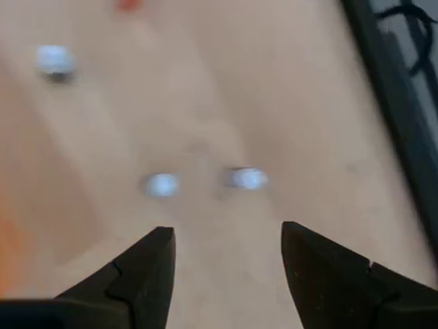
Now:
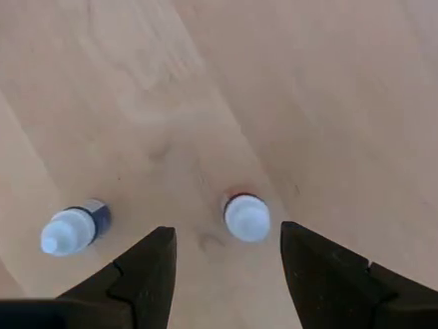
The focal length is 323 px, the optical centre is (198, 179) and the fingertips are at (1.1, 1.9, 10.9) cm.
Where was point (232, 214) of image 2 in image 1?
[237, 177]
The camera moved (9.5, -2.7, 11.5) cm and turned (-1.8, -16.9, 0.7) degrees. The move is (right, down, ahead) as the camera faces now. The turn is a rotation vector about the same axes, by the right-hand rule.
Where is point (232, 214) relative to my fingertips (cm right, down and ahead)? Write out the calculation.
Same point in image 1: (237, 177)
Lens distortion: small
Corrected for the turn = (237, 177) rotated by (1.8, 16.9, -0.7) degrees = (340, 165)
Parallax in x = 340 - 232 = 108 px
Pixels from centre = 340 - 198 = 142 px
Depth = (focal length * move right - pixels from centre * move ahead) / parallax = (323 * 9.5 - 142 * 11.5) / 108 = (3068.5 - 1633) / 108 = 1435.5 / 108 = 13.3 cm
Right of the camera = (x - centre x) * depth / focal length = (232 - 198) * 13.3 / 323 = 1.4 cm
Down from the camera = (y - centre y) * depth / focal length = (214 - 179) * 13.3 / 323 = 1.4 cm
From the fingertips = (right, down, depth) - fingertips = (1.4, 1.4, 13.3) - (1.1, 1.9, 10.9) = (0.3, -0.5, 2.4) cm
Between the fingers? no
